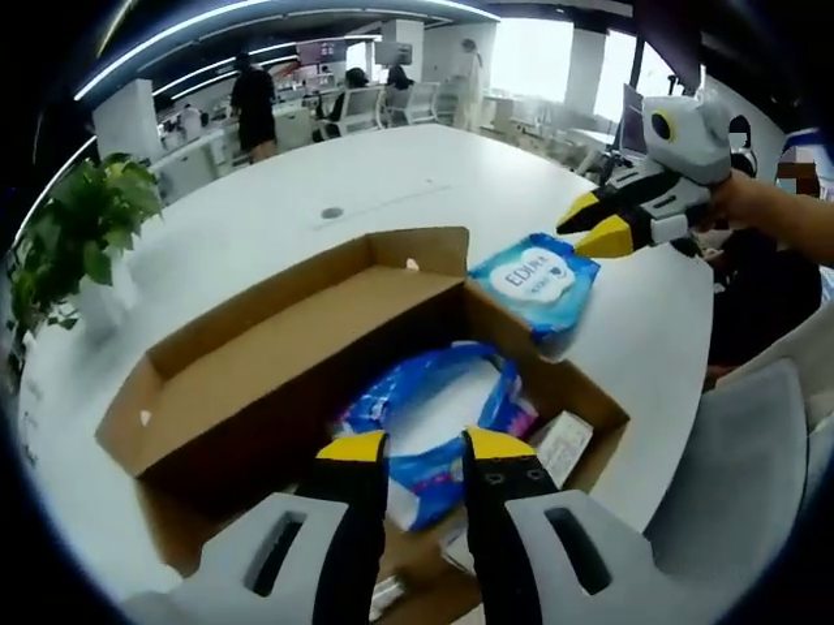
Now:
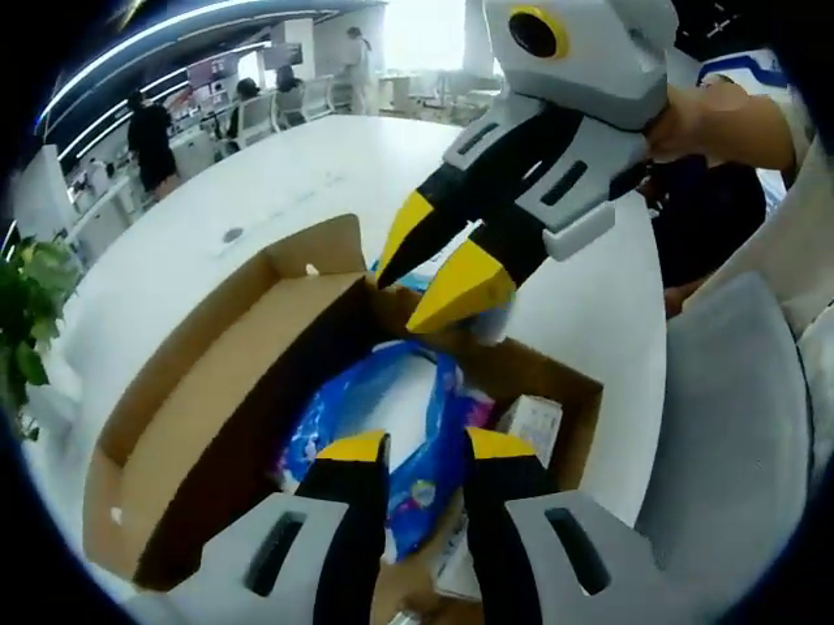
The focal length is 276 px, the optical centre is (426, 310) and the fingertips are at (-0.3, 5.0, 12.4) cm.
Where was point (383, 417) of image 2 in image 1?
[444, 402]
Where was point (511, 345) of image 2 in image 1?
[567, 366]
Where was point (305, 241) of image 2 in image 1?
[412, 238]
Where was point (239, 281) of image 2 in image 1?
[335, 257]
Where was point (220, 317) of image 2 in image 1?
[309, 283]
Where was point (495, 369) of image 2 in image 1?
[548, 385]
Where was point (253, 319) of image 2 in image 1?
[342, 294]
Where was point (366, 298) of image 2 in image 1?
[460, 302]
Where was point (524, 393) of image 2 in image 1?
[565, 410]
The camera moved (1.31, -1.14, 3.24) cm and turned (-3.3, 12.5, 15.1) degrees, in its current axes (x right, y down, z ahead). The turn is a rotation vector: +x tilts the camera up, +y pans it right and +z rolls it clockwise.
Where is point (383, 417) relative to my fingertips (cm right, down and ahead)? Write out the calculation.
Same point in image 1: (444, 402)
Lens distortion: too large to triangulate
Depth ≈ 15.4 cm
Right of the camera ≈ -2.6 cm
Down from the camera ≈ 6.3 cm
From the fingertips = (right, down, depth) − fingertips = (-2.6, 6.3, 15.4) − (-0.3, 5.0, 12.4) = (-2.3, 1.3, 3.0) cm
If I closed now, would that point be between the fingertips? no
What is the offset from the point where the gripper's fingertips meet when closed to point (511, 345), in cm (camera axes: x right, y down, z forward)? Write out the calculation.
Same point in image 1: (567, 366)
Lens distortion: large, but it mostly cancels out here
With the camera's turn undone = (567, 366) rotated by (3.3, -12.5, -15.1) degrees = (504, 318)
Parallax in y = 318 − 345 = -27 px
Pixels from centre = 318 − 310 = 8 px
Depth = (focal length × move down − pixels from centre × move ahead) / parallax = (276 × (-1.14) − 8 × 3.24) / (-27) = (-314.64 − 25.92) / (-27) = -340.56 / (-27) = 12.6 cm
Right of the camera ≈ 4.0 cm
Down from the camera ≈ 1.7 cm
From the fingertips = (right, down, depth) − fingertips = (4.0, 1.7, 12.6) − (-0.3, 5.0, 12.4) = (4.3, -3.3, 0.2) cm
If I closed now, would that point be between the fingertips? no
